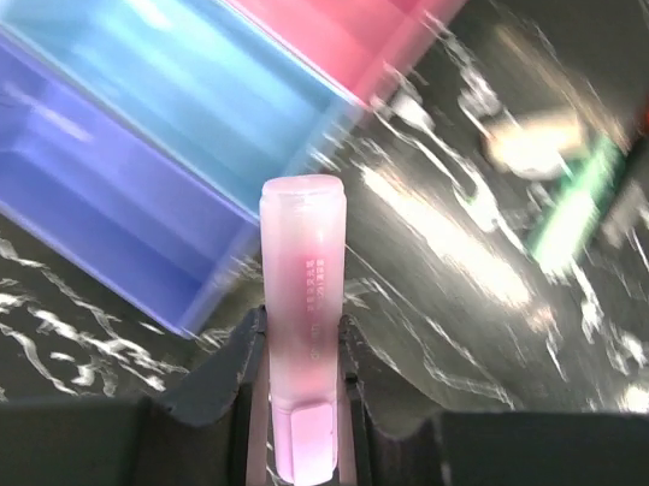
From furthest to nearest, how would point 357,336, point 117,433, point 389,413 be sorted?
point 357,336
point 389,413
point 117,433

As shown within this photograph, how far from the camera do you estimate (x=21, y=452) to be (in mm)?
30

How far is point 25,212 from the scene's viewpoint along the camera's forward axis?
252 millimetres

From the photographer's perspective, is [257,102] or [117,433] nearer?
[117,433]

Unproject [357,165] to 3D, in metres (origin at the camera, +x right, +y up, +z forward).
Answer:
(0.020, 0.049, 0.300)

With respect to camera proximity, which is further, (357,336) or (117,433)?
(357,336)

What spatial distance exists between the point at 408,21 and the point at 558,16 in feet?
0.30

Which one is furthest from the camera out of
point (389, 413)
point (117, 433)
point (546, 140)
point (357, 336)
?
point (546, 140)

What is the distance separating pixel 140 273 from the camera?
0.880 feet

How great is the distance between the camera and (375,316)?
31.3 centimetres

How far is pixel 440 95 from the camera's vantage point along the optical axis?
0.965 feet

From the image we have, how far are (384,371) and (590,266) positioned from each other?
0.27 meters

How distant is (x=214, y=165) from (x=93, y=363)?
0.17 metres

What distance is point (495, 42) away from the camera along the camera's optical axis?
0.29 meters

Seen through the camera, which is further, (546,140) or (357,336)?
(546,140)

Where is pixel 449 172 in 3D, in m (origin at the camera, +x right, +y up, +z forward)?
(0.079, 0.044, 0.300)

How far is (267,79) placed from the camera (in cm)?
28.9

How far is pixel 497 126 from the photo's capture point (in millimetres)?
295

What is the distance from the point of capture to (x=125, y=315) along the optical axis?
315 millimetres

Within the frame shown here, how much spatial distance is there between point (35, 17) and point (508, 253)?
310 mm

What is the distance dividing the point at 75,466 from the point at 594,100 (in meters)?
0.34

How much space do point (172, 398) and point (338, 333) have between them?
6.0cm

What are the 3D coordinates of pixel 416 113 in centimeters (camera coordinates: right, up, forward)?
(5.7, 8.0, 29.6)
